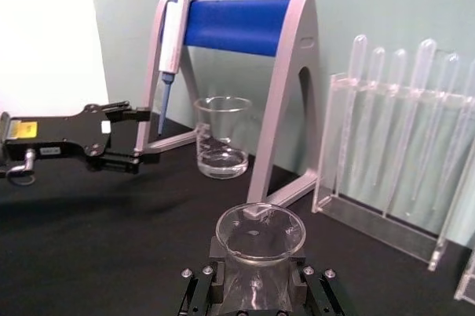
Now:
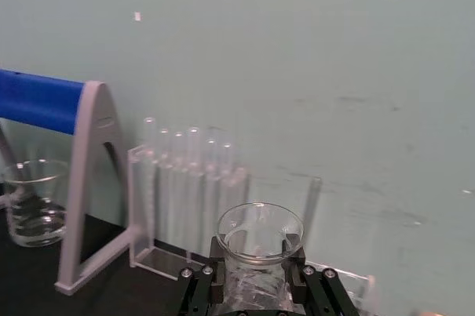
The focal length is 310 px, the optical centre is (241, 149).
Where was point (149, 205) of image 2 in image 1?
[341, 145]
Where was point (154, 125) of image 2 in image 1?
[365, 46]
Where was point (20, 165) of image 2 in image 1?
[208, 100]
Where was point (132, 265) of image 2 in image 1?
[313, 210]
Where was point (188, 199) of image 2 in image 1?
[385, 145]
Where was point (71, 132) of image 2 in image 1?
[272, 54]
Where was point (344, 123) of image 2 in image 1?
out of view
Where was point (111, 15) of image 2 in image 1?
out of view
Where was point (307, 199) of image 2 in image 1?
out of view
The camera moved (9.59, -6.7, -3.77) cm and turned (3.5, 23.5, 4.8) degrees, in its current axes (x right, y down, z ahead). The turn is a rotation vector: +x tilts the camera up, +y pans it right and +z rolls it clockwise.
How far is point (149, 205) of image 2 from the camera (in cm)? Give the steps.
Same point in image 1: (341, 145)
Lens distortion: small
Corrected for the turn = (341, 145) rotated by (-3.5, -23.5, -4.8) degrees = (211, 161)
Disparity in x = 211 - 149 = 62 px
Pixels from centre = 211 - 241 = -30 px
Depth = (focal length · move right - pixels from centre · move ahead) / disparity = (310 · 9.59 - (-30) · (-3.77)) / 62 = (2972.9 - 113.1) / 62 = 2859.8 / 62 = 46.1 cm
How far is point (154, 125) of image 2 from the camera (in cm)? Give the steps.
Same point in image 1: (365, 46)
Lens distortion: small
Corrected for the turn = (365, 46) rotated by (-3.5, -23.5, -4.8) degrees = (224, 69)
Disparity in x = 224 - 154 = 70 px
Pixels from centre = 224 - 241 = -17 px
Depth = (focal length · move right - pixels from centre · move ahead) / disparity = (310 · 9.59 - (-17) · (-3.77)) / 70 = (2972.9 - 64.09) / 70 = 2908.81 / 70 = 41.6 cm
